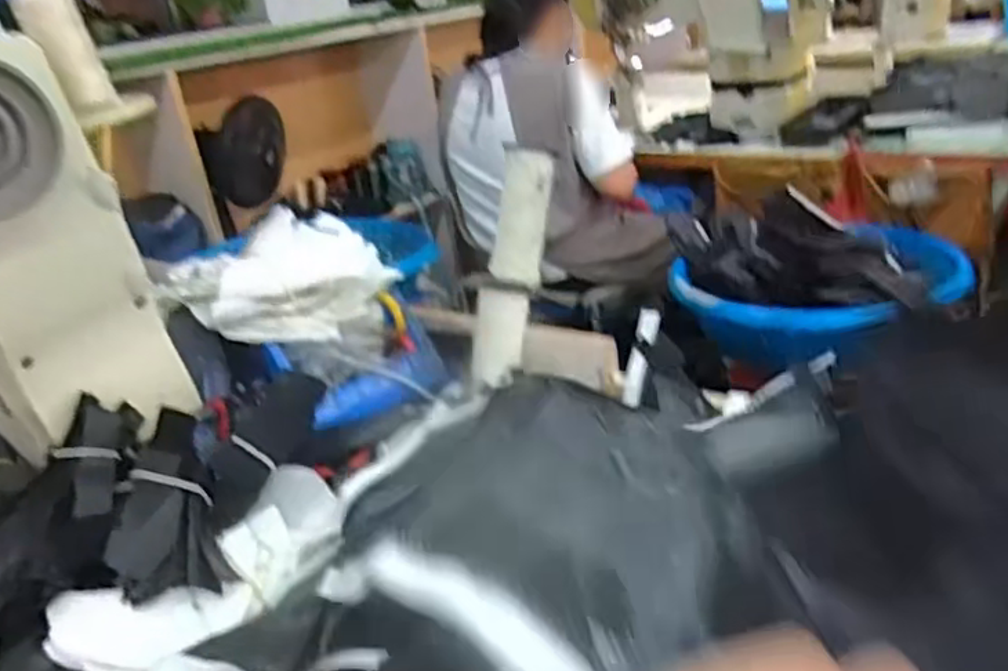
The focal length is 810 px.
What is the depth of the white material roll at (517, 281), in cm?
82.0
